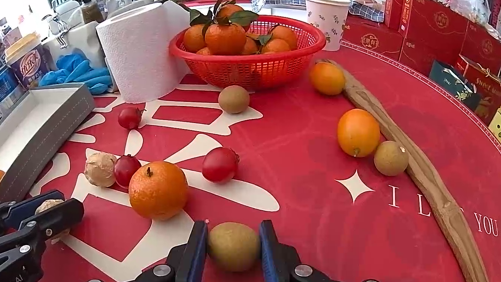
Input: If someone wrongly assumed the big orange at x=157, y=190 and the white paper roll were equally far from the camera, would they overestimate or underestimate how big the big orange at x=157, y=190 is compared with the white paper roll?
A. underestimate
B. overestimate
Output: B
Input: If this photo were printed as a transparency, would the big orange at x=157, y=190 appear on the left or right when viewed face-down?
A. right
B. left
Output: A
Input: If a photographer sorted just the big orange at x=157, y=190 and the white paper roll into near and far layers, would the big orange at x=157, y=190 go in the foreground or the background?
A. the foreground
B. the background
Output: A
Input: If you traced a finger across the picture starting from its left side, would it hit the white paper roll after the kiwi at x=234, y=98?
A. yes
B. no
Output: B
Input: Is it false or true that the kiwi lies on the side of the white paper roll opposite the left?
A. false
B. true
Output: B
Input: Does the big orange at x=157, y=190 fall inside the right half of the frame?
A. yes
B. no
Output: B
